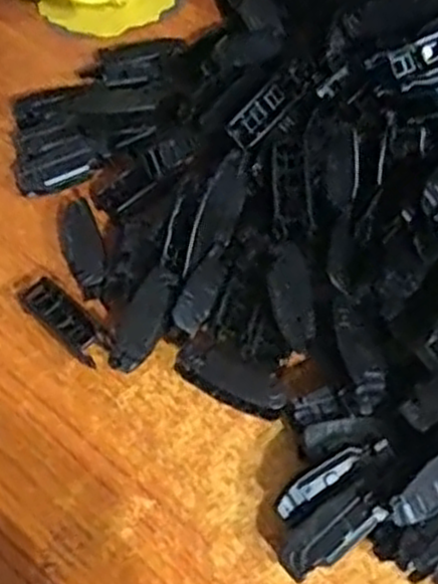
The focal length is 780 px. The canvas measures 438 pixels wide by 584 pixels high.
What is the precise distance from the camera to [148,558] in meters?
0.30

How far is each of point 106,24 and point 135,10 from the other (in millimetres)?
19

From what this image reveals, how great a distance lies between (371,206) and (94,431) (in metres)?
0.15

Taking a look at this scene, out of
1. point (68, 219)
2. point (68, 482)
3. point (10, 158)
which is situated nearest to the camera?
point (68, 482)

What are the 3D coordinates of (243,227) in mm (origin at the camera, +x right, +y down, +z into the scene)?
(11, -29, 358)

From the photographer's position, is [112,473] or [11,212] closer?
[112,473]

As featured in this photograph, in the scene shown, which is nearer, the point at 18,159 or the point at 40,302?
the point at 40,302

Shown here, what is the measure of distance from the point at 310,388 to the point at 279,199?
0.09 meters

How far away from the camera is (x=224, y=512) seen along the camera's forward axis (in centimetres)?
31.7

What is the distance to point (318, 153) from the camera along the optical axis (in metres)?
0.36

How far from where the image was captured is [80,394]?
1.111 feet

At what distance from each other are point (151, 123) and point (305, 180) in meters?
0.09

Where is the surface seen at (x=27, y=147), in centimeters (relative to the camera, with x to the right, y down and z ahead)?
(-9.8, -7.4, 39.3)

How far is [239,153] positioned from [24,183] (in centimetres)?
10.7

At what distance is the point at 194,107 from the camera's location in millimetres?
379

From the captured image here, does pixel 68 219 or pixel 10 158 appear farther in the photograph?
pixel 10 158

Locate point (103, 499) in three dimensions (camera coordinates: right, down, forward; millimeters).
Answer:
(-46, 83, 316)

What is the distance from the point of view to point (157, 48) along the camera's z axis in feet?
1.42

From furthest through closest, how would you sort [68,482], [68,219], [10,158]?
1. [10,158]
2. [68,219]
3. [68,482]

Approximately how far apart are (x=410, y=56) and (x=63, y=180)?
0.568ft

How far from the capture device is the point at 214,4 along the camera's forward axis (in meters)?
0.47

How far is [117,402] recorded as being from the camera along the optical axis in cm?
33.8

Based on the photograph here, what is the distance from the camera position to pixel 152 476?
322 millimetres
